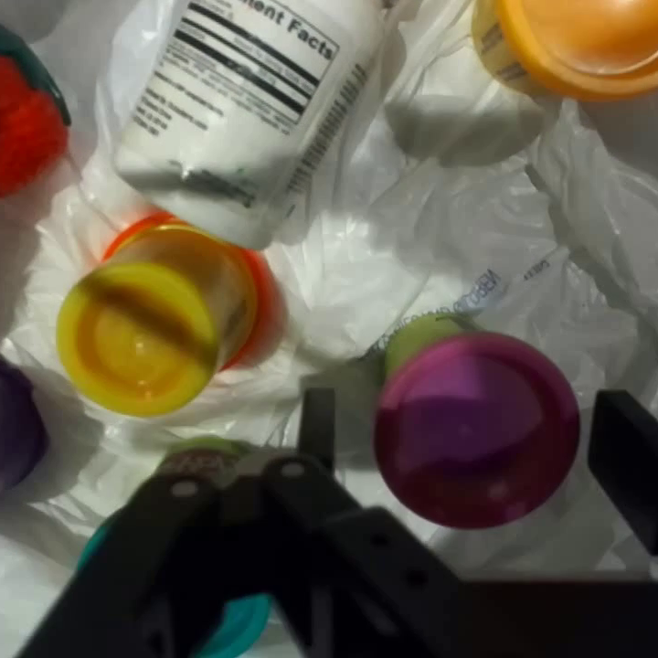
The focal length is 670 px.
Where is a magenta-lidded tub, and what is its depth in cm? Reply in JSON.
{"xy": [477, 427], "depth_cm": 16.8}
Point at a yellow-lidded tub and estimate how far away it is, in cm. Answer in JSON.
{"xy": [138, 338], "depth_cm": 15.5}
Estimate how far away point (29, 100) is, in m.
0.163
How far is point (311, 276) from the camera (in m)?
0.204
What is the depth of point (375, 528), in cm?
9.7
